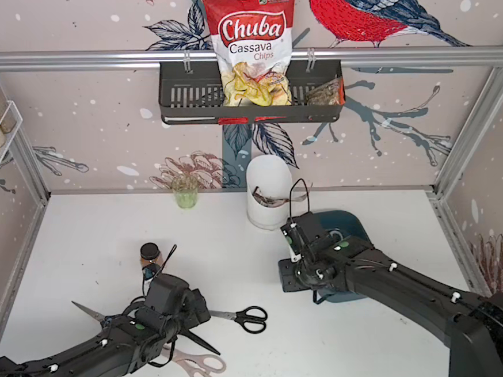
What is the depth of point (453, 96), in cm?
107.8
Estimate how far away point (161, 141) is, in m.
1.16
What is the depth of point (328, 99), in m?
0.89
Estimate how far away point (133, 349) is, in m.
0.61
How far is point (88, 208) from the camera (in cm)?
122.5
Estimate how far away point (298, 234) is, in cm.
72.8
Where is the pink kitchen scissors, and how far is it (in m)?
(201, 369), 0.894 m
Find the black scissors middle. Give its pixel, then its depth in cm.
(252, 318), 96.5 cm
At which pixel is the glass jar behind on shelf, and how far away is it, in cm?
(4, 117), 88.0 cm
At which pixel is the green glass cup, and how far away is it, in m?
(185, 200), 1.147 m
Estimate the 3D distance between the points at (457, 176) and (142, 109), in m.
0.90
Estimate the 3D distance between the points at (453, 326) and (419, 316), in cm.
5.2
